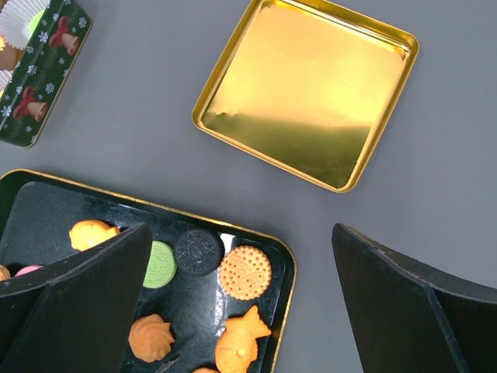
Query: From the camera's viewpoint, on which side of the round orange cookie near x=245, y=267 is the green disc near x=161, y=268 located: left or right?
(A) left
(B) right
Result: A
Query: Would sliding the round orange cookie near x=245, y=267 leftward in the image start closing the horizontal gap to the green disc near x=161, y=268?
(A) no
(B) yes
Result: B
